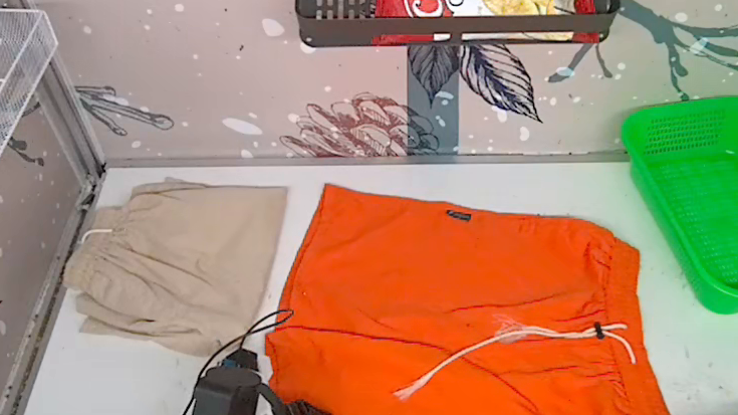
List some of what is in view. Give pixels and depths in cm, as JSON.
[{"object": "green plastic basket", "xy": [720, 181], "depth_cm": 121.0}]
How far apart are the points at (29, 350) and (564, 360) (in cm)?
76.8
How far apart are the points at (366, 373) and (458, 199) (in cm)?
35.6
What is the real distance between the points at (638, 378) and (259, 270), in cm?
54.9
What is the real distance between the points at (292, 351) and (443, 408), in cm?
21.5
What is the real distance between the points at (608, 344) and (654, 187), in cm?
24.8
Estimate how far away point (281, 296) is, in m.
1.063
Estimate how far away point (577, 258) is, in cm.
108.0
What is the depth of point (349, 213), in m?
1.153
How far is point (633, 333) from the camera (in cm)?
99.5
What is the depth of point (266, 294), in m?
1.060
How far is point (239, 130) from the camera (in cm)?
123.1
